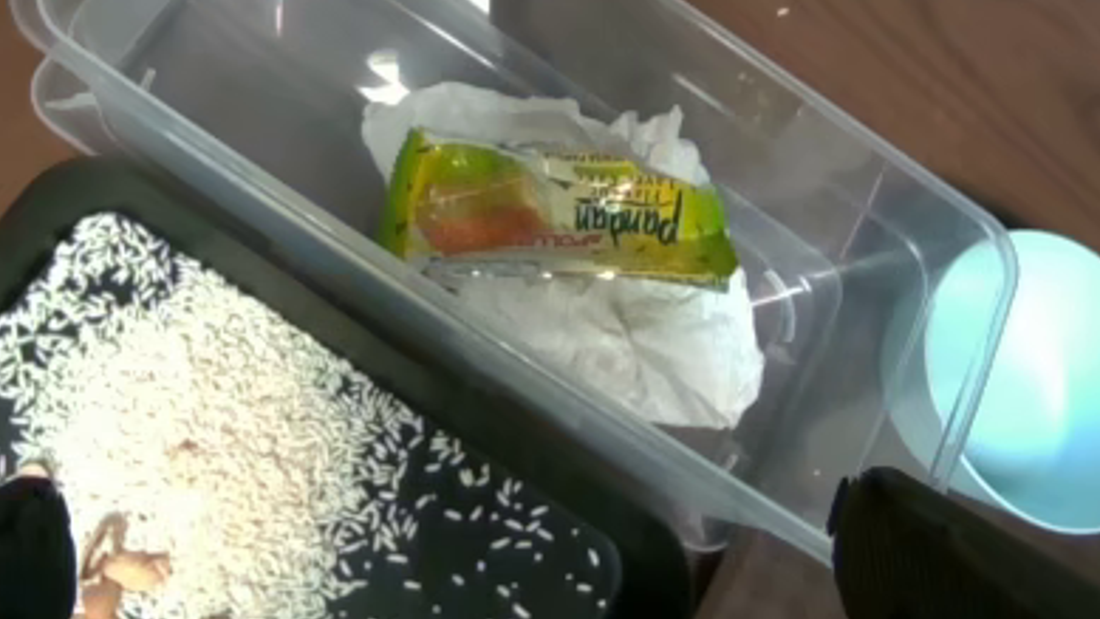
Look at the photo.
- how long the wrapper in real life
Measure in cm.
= 13.0
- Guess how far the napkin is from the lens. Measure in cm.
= 35.6
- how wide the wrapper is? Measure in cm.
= 4.8
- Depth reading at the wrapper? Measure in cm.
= 34.8
